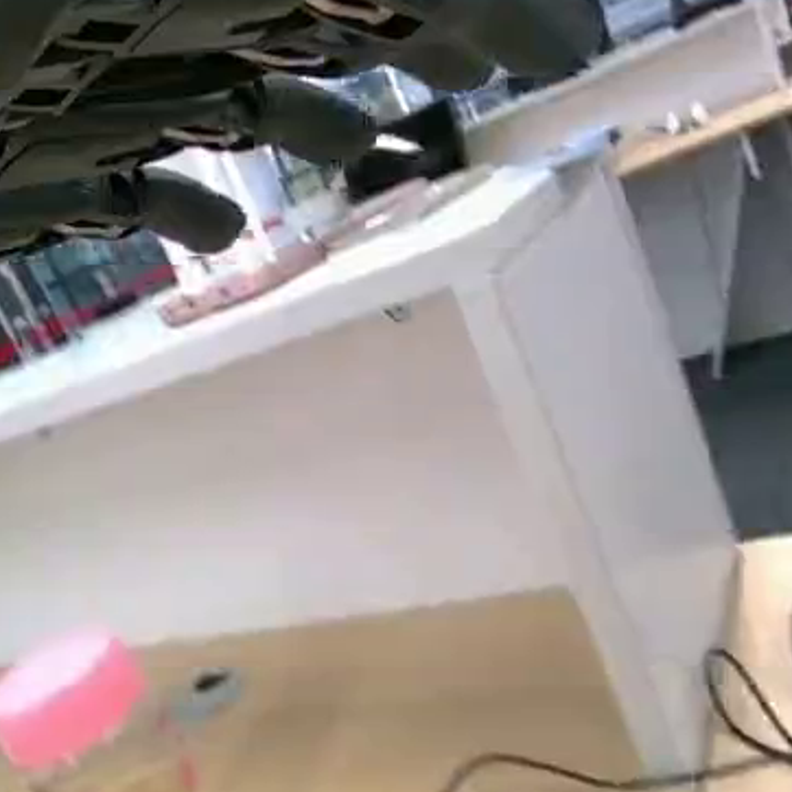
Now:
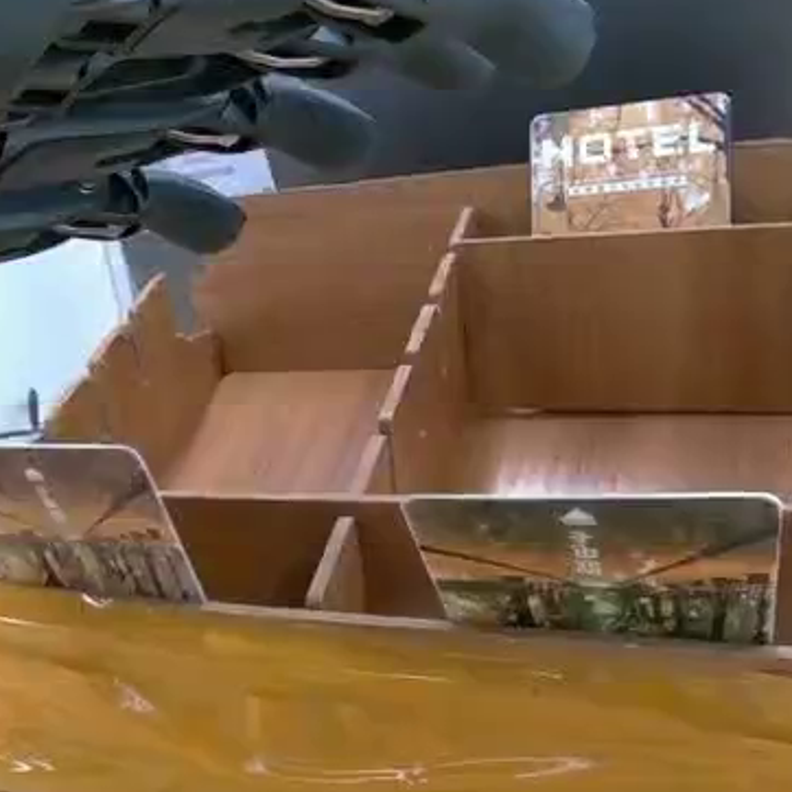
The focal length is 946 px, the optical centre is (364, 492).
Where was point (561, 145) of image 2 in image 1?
out of view
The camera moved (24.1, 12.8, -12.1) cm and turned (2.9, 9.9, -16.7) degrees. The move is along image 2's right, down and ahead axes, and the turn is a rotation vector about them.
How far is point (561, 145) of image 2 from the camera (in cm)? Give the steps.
Same point in image 1: out of view, so can't triangulate
Depth ≈ 23.8 cm
